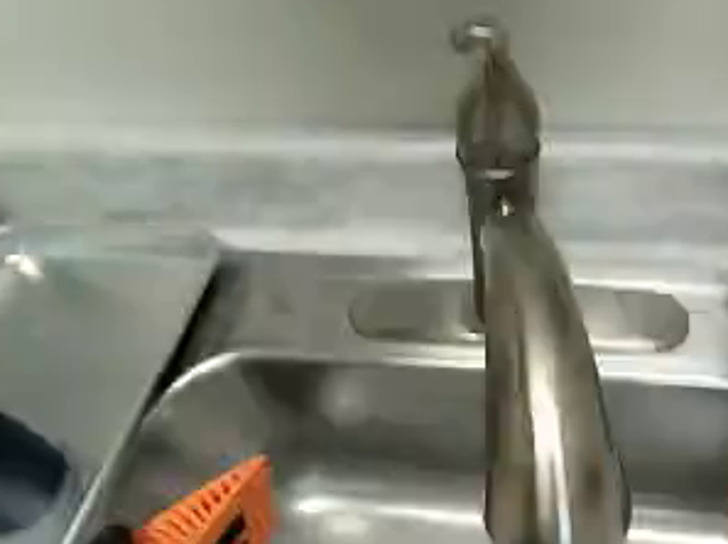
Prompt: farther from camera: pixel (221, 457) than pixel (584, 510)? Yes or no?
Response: yes

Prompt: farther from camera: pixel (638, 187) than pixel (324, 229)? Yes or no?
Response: no

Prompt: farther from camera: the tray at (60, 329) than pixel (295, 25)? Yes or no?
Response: yes

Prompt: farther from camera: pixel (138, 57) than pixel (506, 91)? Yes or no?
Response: yes

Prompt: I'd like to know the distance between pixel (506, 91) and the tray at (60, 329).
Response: 43.4 centimeters

